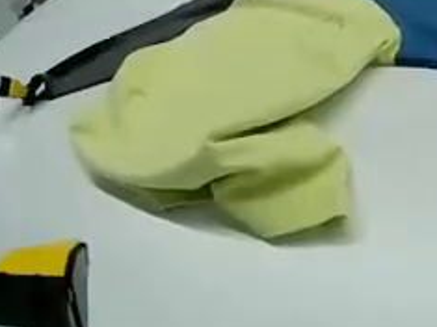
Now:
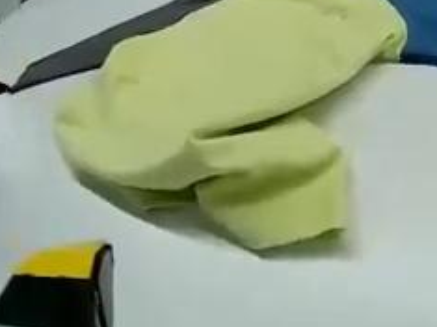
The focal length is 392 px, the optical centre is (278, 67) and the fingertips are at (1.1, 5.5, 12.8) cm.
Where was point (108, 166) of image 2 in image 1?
[125, 170]
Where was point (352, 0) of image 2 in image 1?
[348, 9]
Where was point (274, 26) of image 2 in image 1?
[274, 36]
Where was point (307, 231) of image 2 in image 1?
[313, 220]
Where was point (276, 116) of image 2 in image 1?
[281, 118]
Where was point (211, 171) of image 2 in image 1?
[224, 170]
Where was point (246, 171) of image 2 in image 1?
[257, 169]
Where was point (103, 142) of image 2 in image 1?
[117, 148]
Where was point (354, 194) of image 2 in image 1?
[354, 186]
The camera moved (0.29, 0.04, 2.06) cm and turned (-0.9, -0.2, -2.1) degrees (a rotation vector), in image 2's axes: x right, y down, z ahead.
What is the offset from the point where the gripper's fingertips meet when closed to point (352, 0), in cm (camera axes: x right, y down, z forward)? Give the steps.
In image 1: (348, 9)
Lens distortion: small
With the camera's turn undone = (348, 9) rotated by (0.9, 0.2, 2.1) degrees = (352, 5)
Shift in y = 5 − 0 = 5 px, too small to triangulate
Depth by eye ≈ 34.9 cm
Right of the camera ≈ 6.7 cm
Down from the camera ≈ -6.1 cm
Offset = (right, down, depth) − fingertips = (6.7, -6.1, 34.9) − (1.1, 5.5, 12.8) = (5.6, -11.6, 22.1) cm
Is that point where the fingertips would close? no
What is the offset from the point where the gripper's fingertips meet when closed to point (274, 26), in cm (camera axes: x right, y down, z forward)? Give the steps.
In image 1: (274, 36)
Lens distortion: small
With the camera's turn undone = (274, 36) rotated by (0.9, 0.2, 2.1) degrees = (277, 30)
Shift in y = 30 − 26 = 4 px, too small to triangulate
Depth by eye ≈ 37.0 cm
Right of the camera = (x − centre x) × depth ÷ focal length = (274 − 278) × 37.0 ÷ 392 = -0.4 cm
Down from the camera = (y − centre y) × depth ÷ focal length = (26 − 67) × 37.0 ÷ 392 = -3.9 cm
Offset = (right, down, depth) − fingertips = (-0.4, -3.9, 37.0) − (1.1, 5.5, 12.8) = (-1.5, -9.4, 24.2) cm
Is that point where the fingertips would close? no
